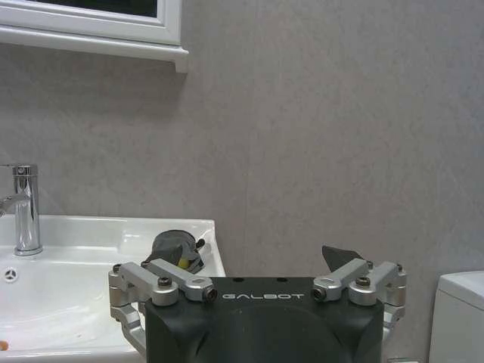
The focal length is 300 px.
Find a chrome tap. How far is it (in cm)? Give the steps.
Pixel: (24, 200)
Opposite edges: (17, 164), (22, 255)
Apparent size = √((22 - 17)² + (255 - 164)²) = 91 px
Real size ≈ 19.1 cm
Distance = focal length × real size / apparent size = 300 × 19.1 / 91 = 63.0 cm
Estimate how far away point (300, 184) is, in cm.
79.8
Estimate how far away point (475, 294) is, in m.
0.76
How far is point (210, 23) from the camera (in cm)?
72.3
